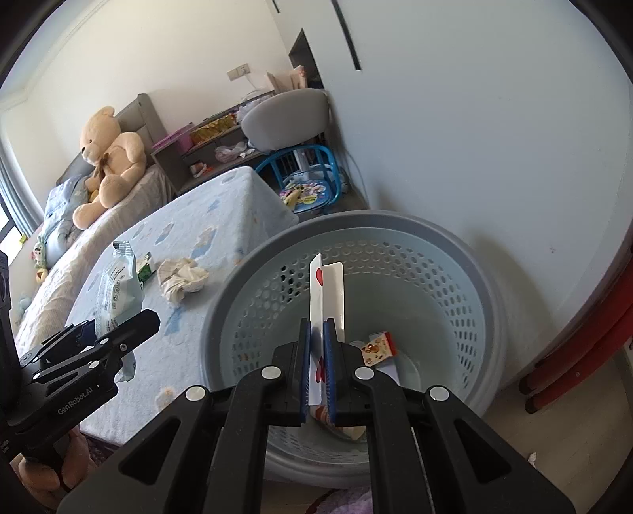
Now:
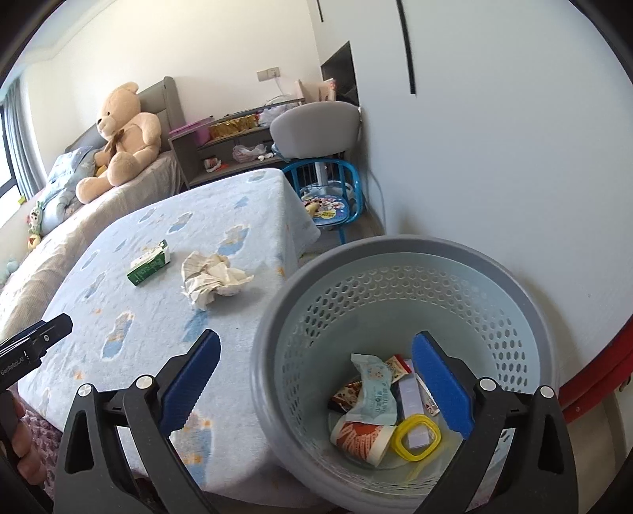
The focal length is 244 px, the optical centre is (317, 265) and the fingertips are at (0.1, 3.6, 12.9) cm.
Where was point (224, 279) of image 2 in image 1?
[189, 278]
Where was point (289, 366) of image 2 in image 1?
[243, 344]
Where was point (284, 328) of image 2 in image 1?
[231, 312]
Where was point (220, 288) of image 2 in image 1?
[185, 286]
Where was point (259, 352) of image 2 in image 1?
[204, 334]
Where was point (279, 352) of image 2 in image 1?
[226, 333]
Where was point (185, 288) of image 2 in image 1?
[162, 291]
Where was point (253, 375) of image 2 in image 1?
[200, 353]
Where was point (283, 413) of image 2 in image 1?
[227, 385]
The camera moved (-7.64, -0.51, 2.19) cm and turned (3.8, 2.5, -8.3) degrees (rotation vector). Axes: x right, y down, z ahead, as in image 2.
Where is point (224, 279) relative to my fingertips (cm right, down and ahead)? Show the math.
Match in image 1: (189, 278)
Lens distortion: too large to triangulate
Depth ≈ 25.3 cm
Right of the camera ≈ -10.2 cm
Down from the camera ≈ 1.5 cm
From the fingertips = (right, down, depth) - fingertips = (-10.2, 1.5, 25.3) - (0.1, 3.6, 12.9) = (-10.3, -2.1, 12.4) cm
Between the fingers? no
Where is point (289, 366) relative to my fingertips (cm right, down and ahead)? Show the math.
Match in image 1: (243, 344)
Lens distortion: too large to triangulate
Depth ≈ 20.7 cm
Right of the camera ≈ -2.5 cm
Down from the camera ≈ 9.3 cm
From the fingertips = (right, down, depth) - fingertips = (-2.5, 9.3, 20.7) - (0.1, 3.6, 12.9) = (-2.6, 5.7, 7.8) cm
Between the fingers? no
